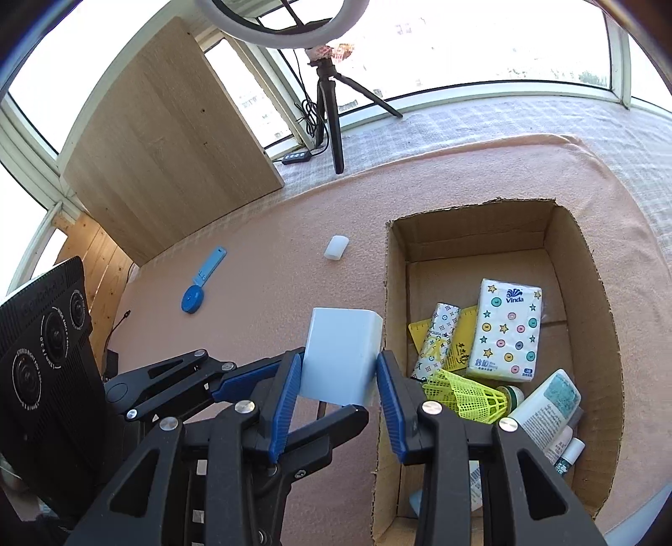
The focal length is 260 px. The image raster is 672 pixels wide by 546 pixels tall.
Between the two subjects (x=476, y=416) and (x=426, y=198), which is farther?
(x=426, y=198)

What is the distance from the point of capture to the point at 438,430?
6.6cm

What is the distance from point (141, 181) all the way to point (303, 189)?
38.0cm

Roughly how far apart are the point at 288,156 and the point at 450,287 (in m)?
0.42

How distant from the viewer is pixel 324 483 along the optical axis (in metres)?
0.19

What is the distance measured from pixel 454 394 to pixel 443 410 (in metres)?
0.09

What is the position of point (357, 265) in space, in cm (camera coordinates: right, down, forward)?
(2.3, -2.9, 29.0)

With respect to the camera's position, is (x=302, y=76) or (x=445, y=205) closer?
(x=445, y=205)

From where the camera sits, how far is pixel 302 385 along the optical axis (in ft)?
0.40

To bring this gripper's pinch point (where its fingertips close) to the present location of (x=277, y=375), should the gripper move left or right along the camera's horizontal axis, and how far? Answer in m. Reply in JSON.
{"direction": "left", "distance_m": 0.025}

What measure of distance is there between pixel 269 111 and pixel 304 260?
0.37m

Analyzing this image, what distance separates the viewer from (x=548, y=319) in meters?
0.17

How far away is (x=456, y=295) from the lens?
0.727 feet

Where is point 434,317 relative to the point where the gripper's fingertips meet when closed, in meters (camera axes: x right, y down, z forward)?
(0.081, -0.015, 0.078)

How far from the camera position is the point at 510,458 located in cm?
5.0

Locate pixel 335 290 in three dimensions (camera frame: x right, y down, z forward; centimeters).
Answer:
(-0.2, -0.1, 28.6)

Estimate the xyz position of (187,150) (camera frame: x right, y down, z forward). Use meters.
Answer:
(-0.278, -0.262, 0.370)

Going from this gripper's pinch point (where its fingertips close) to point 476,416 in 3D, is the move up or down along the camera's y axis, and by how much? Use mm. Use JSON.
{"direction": "down", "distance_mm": 43}

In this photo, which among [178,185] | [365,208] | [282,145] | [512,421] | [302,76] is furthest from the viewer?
[282,145]

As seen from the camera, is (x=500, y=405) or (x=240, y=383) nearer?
(x=240, y=383)

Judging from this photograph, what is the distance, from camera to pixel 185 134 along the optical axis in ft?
1.13

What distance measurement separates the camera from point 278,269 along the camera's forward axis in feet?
1.12

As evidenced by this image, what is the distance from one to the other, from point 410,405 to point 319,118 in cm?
47.4

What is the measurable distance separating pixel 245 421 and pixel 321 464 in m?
0.04

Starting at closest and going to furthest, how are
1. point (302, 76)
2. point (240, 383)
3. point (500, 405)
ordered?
1. point (240, 383)
2. point (500, 405)
3. point (302, 76)

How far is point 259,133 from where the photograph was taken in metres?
0.48

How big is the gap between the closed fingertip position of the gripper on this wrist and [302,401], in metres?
0.14
